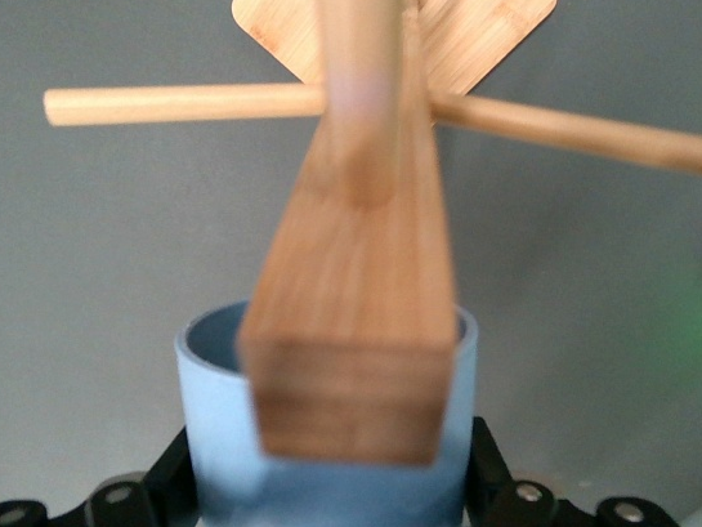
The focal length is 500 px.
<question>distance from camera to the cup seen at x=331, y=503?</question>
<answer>10.4cm</answer>
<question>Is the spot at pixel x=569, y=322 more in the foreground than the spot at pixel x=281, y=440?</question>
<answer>No</answer>
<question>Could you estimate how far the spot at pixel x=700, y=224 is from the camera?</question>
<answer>41.6cm</answer>
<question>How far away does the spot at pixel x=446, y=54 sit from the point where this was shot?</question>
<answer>35.1cm</answer>
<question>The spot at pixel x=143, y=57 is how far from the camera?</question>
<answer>38.2cm</answer>
